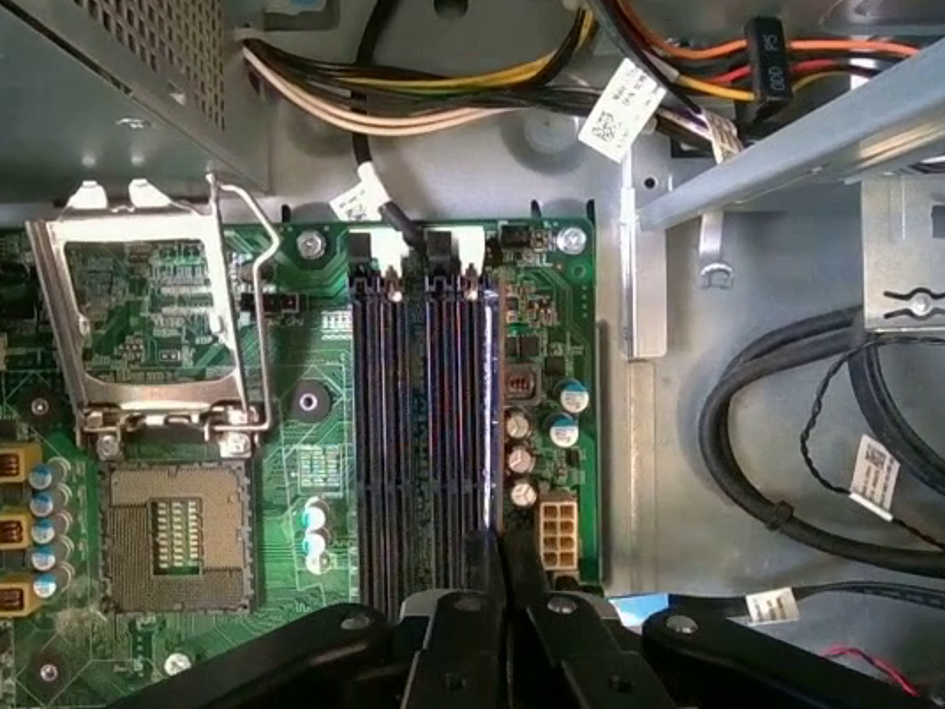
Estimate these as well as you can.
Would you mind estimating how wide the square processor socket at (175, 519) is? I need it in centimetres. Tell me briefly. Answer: Measured across, the square processor socket at (175, 519) comes to 4.0 centimetres.
